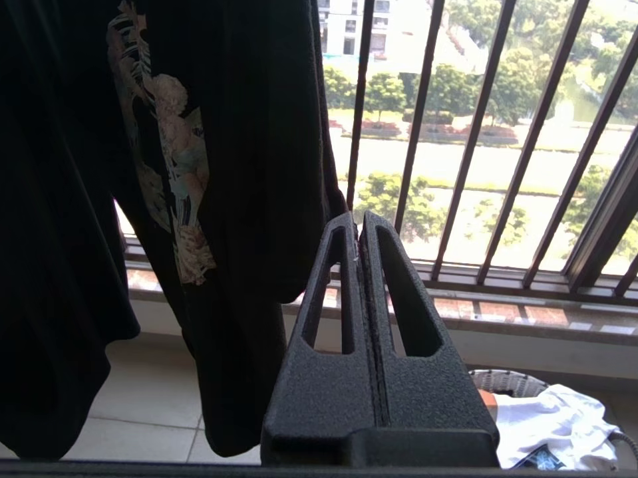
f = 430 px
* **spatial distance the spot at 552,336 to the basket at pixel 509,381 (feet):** 1.1
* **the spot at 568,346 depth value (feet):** 4.2
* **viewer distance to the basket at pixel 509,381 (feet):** 3.3
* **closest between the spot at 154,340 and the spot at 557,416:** spot at 557,416
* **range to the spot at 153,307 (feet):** 4.4
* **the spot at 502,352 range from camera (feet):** 4.3
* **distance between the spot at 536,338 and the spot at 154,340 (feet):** 4.0
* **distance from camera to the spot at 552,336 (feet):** 4.1
